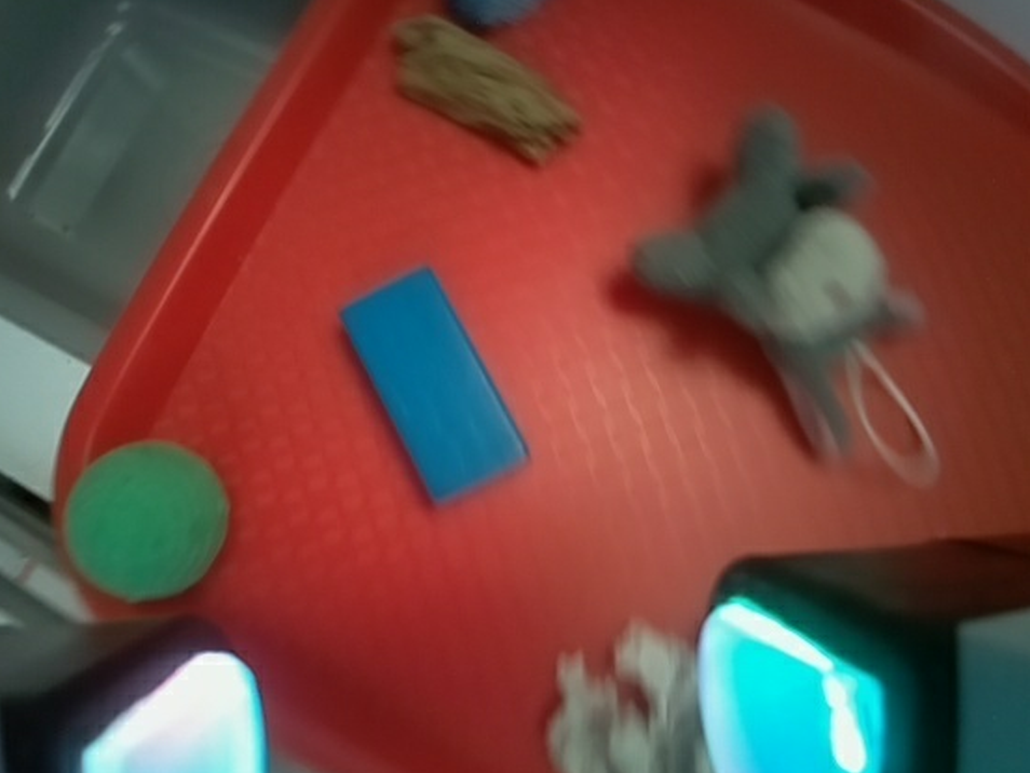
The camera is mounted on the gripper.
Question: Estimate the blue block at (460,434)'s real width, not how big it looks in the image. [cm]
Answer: It measures about 2.9 cm.

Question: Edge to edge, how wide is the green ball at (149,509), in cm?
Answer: Close to 3.8 cm.

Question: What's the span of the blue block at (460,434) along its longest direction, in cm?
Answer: I'd put the blue block at (460,434) at 6.2 cm.

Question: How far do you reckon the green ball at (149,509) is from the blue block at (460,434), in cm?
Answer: Roughly 8.1 cm in a straight line.

